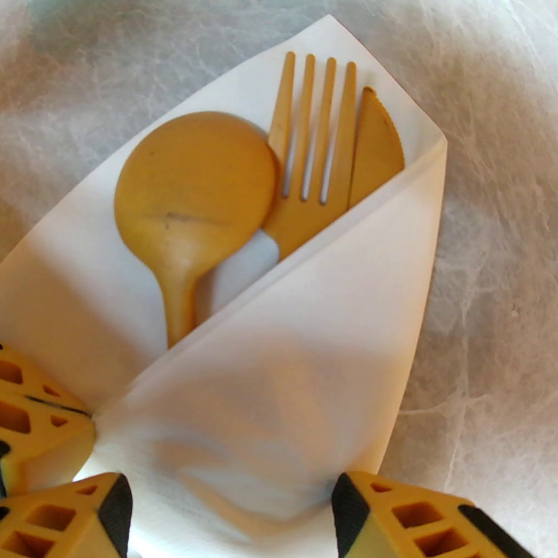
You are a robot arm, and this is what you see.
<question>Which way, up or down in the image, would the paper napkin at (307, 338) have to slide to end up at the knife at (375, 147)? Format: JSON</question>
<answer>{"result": "up"}</answer>
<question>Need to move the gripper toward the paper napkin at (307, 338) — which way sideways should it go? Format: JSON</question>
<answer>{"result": "right"}</answer>
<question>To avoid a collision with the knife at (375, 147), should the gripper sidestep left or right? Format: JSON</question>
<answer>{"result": "left"}</answer>
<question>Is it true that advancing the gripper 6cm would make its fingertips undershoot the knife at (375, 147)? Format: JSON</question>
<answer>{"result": false}</answer>
